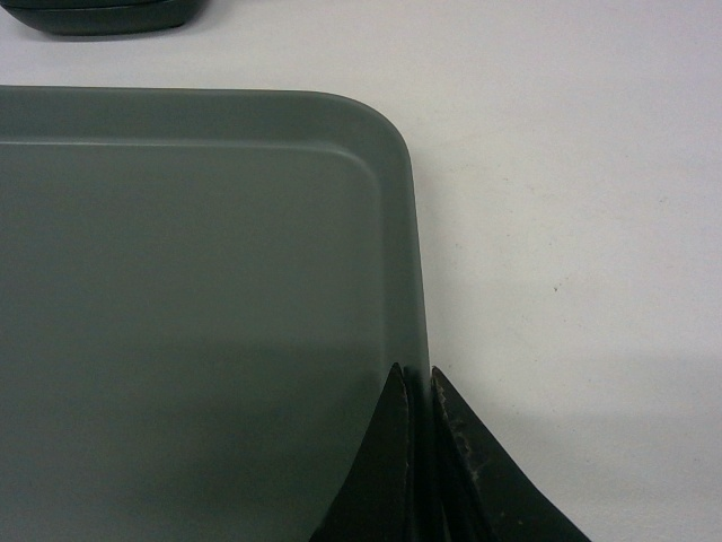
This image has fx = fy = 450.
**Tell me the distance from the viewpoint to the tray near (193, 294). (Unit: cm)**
about 12.3 cm

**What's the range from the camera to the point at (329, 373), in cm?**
about 11.0 cm

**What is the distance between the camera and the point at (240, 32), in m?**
about 0.217 m

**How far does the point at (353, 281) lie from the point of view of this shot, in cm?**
about 12.5 cm

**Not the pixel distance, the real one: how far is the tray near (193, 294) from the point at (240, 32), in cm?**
about 15.6 cm

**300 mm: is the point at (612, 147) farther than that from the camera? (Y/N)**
N

